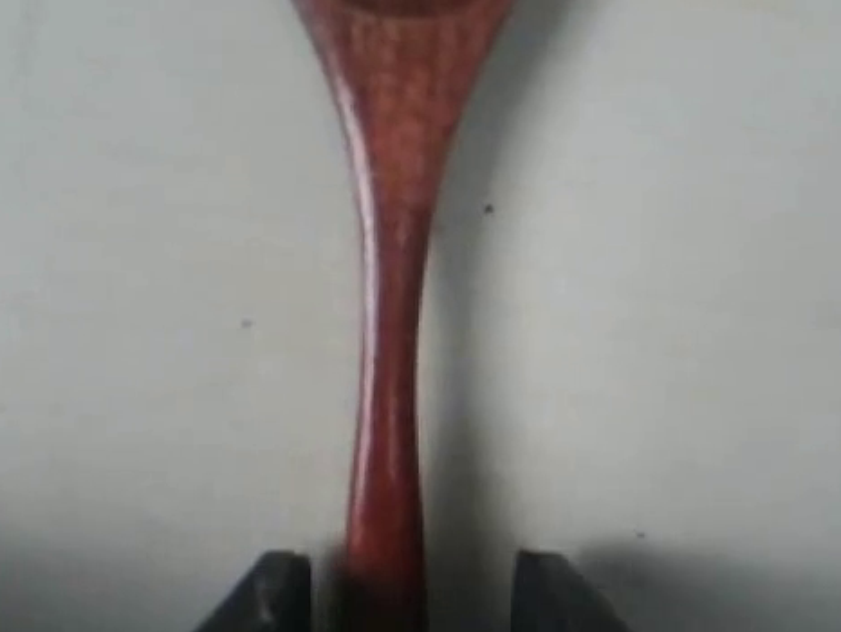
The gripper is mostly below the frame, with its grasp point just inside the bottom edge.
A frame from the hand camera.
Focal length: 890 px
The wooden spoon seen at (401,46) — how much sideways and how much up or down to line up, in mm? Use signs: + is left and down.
[2, -72]

